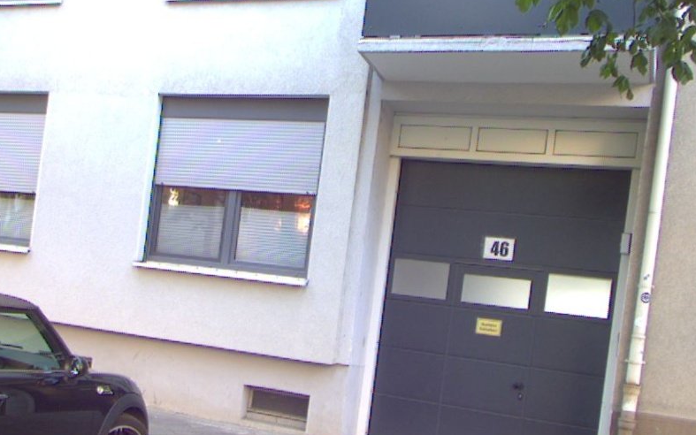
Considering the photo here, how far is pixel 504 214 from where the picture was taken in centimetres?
940

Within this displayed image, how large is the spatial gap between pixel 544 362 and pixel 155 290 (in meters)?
4.31

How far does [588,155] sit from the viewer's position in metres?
9.09

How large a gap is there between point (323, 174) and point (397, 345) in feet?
6.42

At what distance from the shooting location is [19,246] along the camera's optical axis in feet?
35.0

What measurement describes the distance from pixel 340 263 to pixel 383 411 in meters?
1.70

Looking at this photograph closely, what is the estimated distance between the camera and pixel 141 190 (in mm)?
10019

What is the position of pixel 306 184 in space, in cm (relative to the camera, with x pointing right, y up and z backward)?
(-46, 34, -949)

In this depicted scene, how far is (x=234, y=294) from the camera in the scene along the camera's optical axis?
373 inches

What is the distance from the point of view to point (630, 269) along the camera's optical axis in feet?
28.9

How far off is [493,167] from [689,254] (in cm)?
217

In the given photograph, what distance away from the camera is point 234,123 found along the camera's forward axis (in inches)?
389

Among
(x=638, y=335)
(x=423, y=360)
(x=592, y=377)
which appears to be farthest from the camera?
(x=423, y=360)

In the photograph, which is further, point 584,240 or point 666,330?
point 584,240

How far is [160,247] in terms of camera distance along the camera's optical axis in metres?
10.1

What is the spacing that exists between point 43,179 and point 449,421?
5559 millimetres

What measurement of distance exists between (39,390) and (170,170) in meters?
5.14

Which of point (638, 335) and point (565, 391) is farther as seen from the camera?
point (565, 391)

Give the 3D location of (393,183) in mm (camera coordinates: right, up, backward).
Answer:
(490, 340, -9734)

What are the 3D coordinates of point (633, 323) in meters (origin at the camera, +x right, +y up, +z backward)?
(2.59, -0.94, -8.22)

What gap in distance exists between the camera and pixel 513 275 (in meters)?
9.31

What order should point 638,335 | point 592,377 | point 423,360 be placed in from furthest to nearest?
point 423,360 → point 592,377 → point 638,335

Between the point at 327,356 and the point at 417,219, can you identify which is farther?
the point at 417,219
